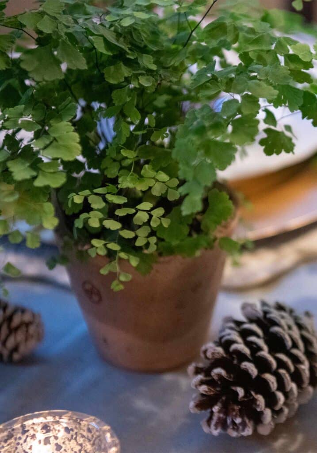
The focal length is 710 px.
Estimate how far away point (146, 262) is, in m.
0.45
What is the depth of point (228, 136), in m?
0.36
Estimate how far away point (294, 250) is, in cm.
65.0
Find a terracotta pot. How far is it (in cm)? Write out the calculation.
Position in the image: (150, 309)
Edge pixels: (88, 324), (217, 291)
Size in pixels = sqrt((217 - 88)^2 + (324 - 291)^2) = 133 px
Real size ≈ 9.2 cm
Depth = focal length * real size / size in pixels = 710 * 9.2 / 133 = 49.1 cm
